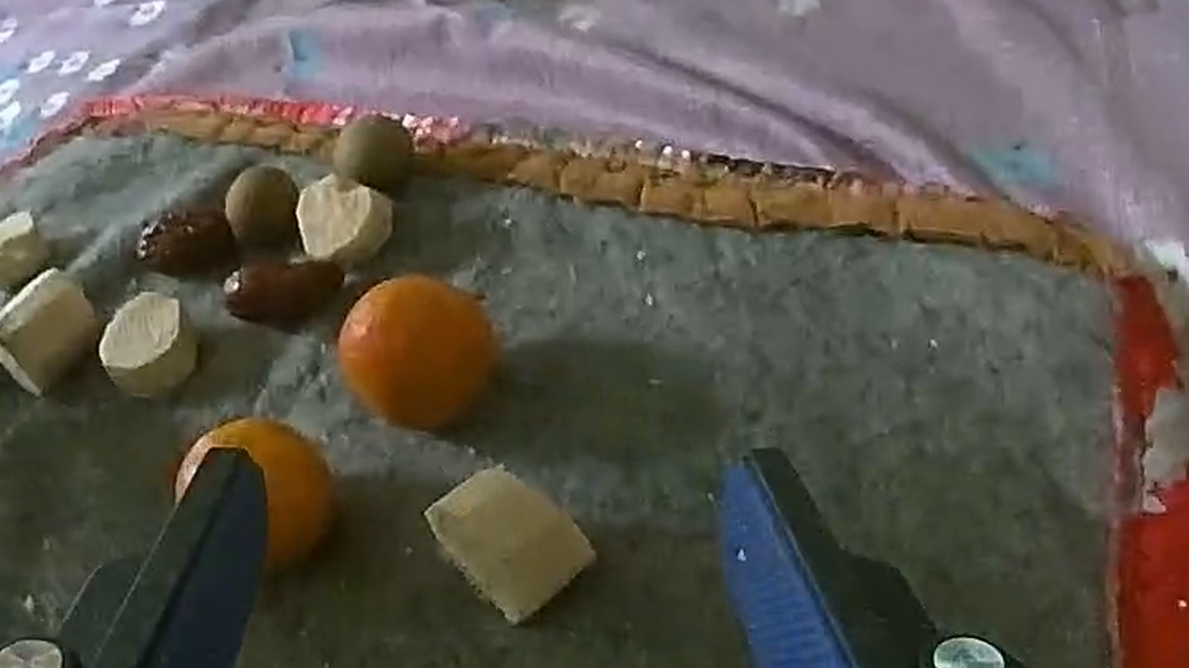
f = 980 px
1. Estimate the width of the beige wedge: is it below 5 centimeters? Reply YES or NO.
YES
2. If the beige wedge were picked up and set down at the orange near (291,495), which way would it have moved across the image: left or right?
left
